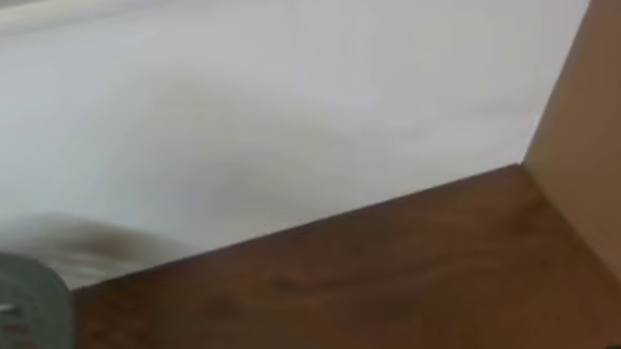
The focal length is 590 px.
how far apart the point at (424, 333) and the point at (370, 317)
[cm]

Around 6.3cm.

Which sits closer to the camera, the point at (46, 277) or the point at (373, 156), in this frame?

It's the point at (46, 277).

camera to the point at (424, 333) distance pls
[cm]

Roughly 67.7cm.

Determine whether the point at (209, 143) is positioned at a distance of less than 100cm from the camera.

Yes

